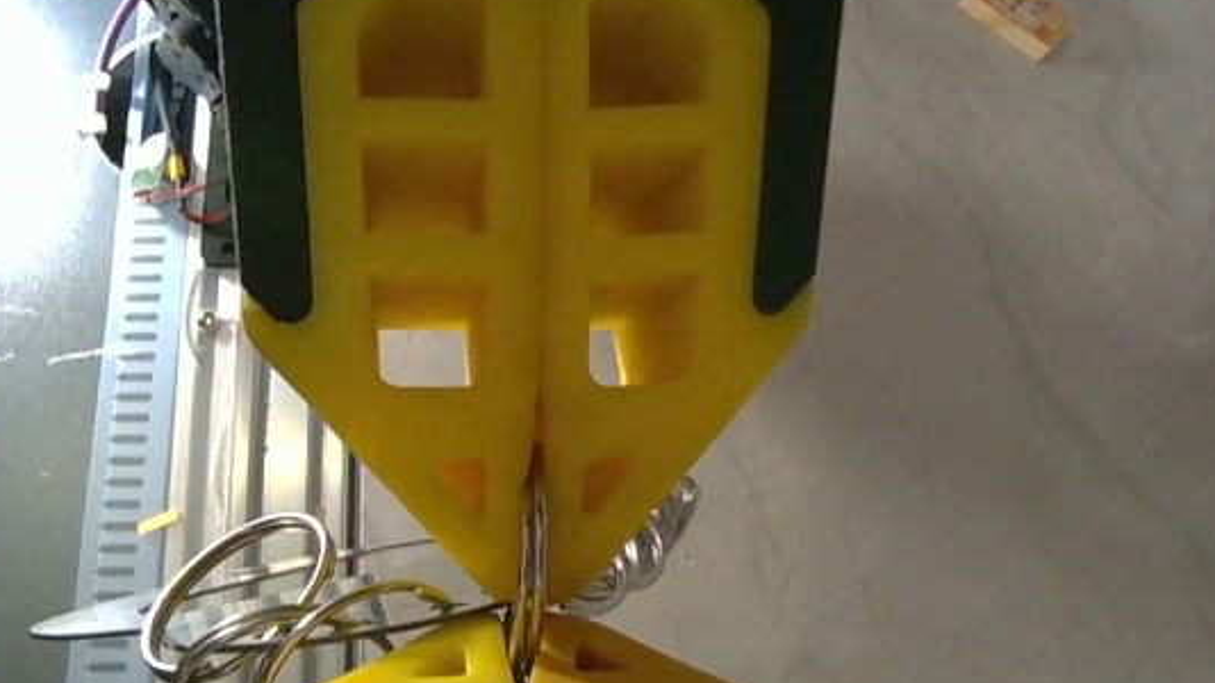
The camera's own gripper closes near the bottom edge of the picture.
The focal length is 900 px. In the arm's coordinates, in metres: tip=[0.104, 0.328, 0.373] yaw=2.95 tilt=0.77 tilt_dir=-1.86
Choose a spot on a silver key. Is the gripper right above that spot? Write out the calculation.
Silver key: at (87, 624)
Where the gripper would land: (446, 632)
Error right in the picture: about -0.173 m
Error up in the picture: about 0.004 m
Picture right, in the arm's axes = (cos(yaw), sin(yaw)) = (cos(2.95), sin(2.95)) = (-0.982, 0.190)
Picture up, in the arm's axes = (-sin(yaw), cos(yaw)) = (-0.190, -0.982)
Move = error right * picture right + error up * picture up = -0.173 * (-0.982, 0.190) + 0.004 * (-0.190, -0.982) = (0.169, -0.037) m
Goal = tip + move = (0.104, 0.328) + (0.169, -0.037) = (0.273, 0.291) m
Distance to move = sqrt(0.169^2 + (-0.037)^2) = 0.173 m
Lined up (within 0.02 m)? 0.173 >= 0.02, so no
